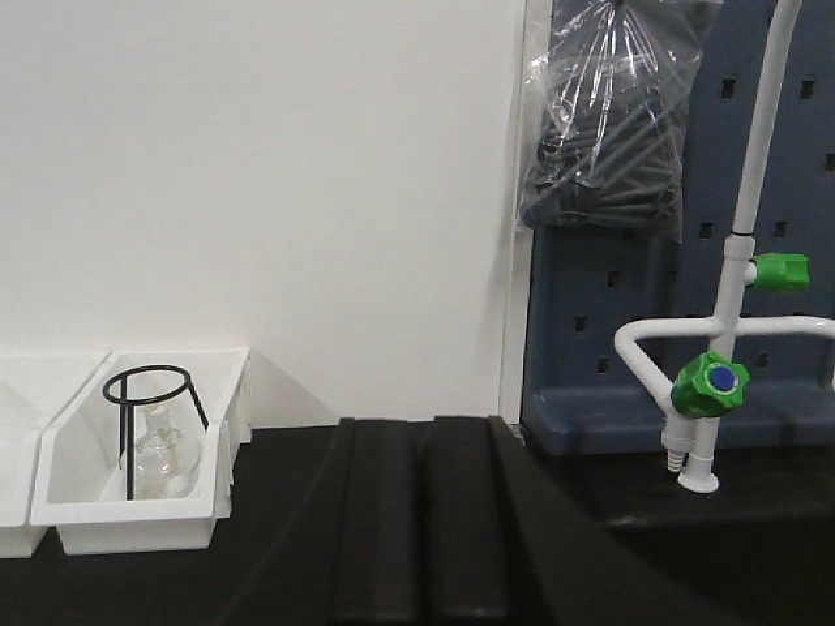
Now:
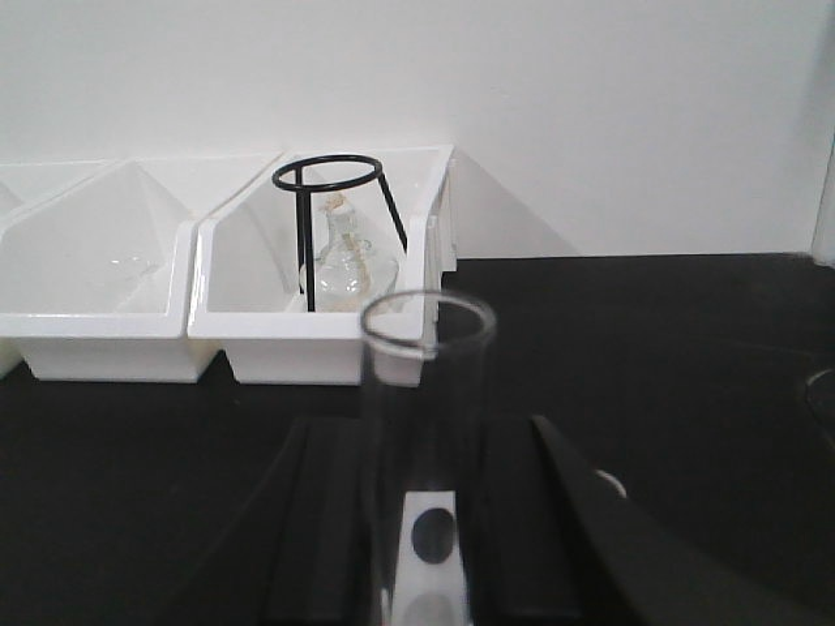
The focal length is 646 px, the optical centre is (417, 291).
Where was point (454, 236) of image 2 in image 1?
[249, 416]
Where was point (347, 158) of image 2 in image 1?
[163, 367]
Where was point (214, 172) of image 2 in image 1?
[48, 367]
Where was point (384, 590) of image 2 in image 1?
out of view
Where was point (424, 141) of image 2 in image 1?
[227, 344]
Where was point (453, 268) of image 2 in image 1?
[248, 439]
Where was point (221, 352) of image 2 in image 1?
[51, 528]
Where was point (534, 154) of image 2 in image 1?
[309, 353]
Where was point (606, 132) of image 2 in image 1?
[358, 340]
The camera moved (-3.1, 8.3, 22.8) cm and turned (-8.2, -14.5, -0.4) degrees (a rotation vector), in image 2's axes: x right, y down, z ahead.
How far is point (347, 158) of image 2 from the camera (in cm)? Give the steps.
Match in image 1: (163, 367)
Lens distortion: small
With the camera's turn undone = (163, 367) rotated by (8.2, 14.5, 0.4) degrees = (339, 271)
Shift in y = 271 − 158 = 113 px
Pixels from centre = 271 − 291 = -20 px
Depth = (focal length × move down − pixels from centre × move ahead) / shift = (646 × 8.3 − (-20) × 22.8) / 113 = (5361.8 − (-456)) / 113 = 5817.8 / 113 = 51.5 cm
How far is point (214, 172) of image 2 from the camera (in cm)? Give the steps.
Match in image 1: (48, 367)
Lens distortion: small
With the camera's turn undone = (48, 367) rotated by (8.2, 14.5, 0.4) degrees = (243, 269)
Shift in y = 269 − 172 = 97 px
Pixels from centre = 269 − 291 = -22 px
Depth = (focal length × move down − pixels from centre × move ahead) / shift = (646 × 8.3 − (-22) × 22.8) / 97 = (5361.8 − (-501.6)) / 97 = 5863.4 / 97 = 60.4 cm
